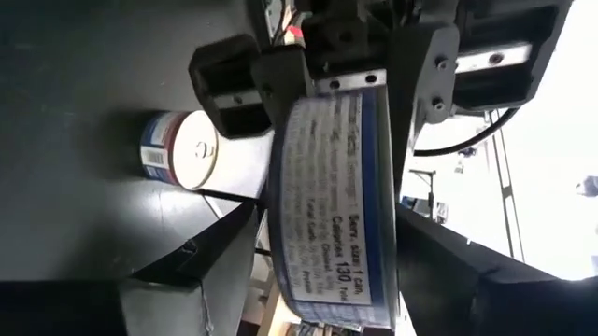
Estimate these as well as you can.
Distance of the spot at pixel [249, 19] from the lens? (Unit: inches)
19.5
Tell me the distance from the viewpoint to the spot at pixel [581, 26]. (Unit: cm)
239.7
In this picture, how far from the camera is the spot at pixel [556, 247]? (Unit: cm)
284.6
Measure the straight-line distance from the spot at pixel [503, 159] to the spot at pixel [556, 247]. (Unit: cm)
94.8
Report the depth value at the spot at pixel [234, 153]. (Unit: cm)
50.8
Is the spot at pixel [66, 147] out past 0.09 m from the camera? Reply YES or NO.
YES.
